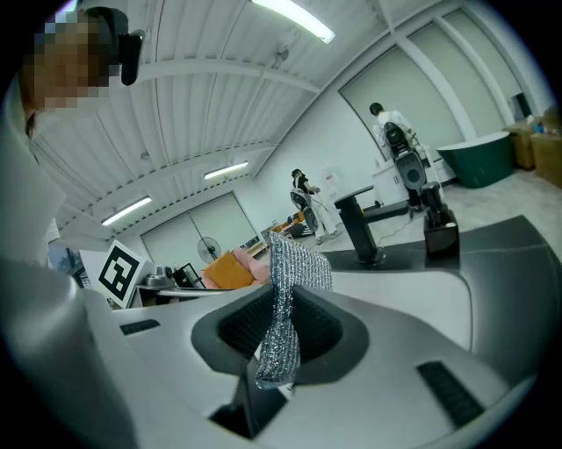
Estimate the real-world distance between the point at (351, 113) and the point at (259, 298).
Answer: 3.1 m
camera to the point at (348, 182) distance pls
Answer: 2.6 m
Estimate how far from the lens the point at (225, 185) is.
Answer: 4.3 m
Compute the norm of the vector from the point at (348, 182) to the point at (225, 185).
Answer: 3.8 m
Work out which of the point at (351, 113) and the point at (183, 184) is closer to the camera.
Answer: The point at (351, 113)
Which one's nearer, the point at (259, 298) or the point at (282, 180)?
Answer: The point at (259, 298)
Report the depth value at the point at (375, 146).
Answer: 1.9 m
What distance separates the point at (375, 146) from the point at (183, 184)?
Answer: 4.4 m
